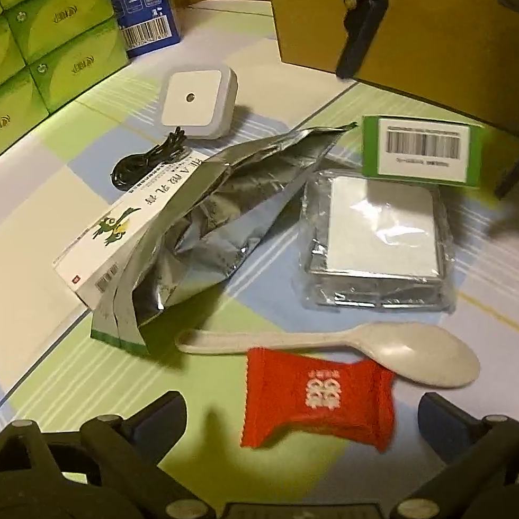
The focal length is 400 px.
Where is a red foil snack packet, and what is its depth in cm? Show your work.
Position in the image: (312, 395)
Endpoints: (246, 397), (393, 408)
Size in pixels = √((393 - 246)² + (408 - 397)²) = 147 px
True size ≈ 6.4 cm
Distance = focal length × true size / size in pixels = 400 × 6.4 / 147 = 17.4 cm
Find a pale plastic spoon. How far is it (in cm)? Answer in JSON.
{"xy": [418, 352], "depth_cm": 17.3}
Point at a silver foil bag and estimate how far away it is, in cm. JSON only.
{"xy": [221, 213], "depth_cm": 20.6}
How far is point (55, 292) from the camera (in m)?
0.23
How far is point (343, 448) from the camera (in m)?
0.17
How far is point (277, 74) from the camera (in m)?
0.35
